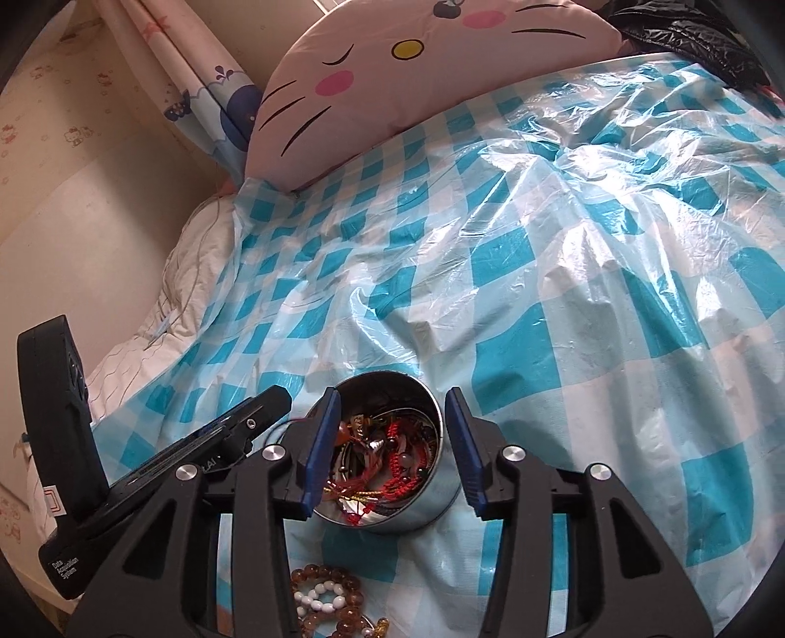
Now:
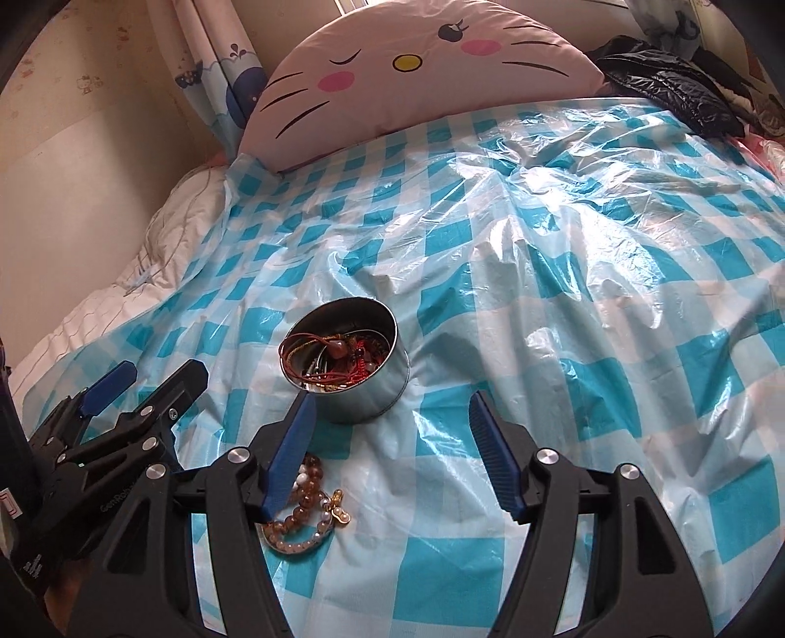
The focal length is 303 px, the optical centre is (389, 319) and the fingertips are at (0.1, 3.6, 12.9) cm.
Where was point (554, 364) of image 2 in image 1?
[674, 473]
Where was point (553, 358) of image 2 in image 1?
[674, 464]
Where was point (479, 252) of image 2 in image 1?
[552, 285]
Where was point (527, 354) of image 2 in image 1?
[640, 459]
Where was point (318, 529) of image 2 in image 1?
out of view
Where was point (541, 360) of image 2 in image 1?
[659, 470]
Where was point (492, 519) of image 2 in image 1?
out of view
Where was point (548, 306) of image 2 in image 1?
[660, 371]
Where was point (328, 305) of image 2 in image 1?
[353, 381]
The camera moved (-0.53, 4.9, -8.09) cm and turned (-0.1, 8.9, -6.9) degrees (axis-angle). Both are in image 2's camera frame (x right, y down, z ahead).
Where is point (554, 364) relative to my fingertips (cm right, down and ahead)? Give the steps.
Same point in image 1: (674, 473)
Lens distortion: too large to triangulate
Depth ≈ 17.0 cm
Right of the camera ≈ 10.4 cm
Down from the camera ≈ 2.8 cm
Offset = (right, down, depth) − fingertips = (10.4, 2.8, 17.0) − (0.1, 3.6, 12.9) = (10.3, -0.8, 4.1) cm
Between the fingers? no
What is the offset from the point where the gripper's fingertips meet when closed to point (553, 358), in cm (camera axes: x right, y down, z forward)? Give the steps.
Same point in image 1: (674, 464)
Lens distortion: too large to triangulate
Depth ≈ 17.3 cm
Right of the camera ≈ 10.5 cm
Down from the camera ≈ 2.5 cm
Offset = (right, down, depth) − fingertips = (10.5, 2.5, 17.3) − (0.1, 3.6, 12.9) = (10.4, -1.1, 4.4) cm
Between the fingers? no
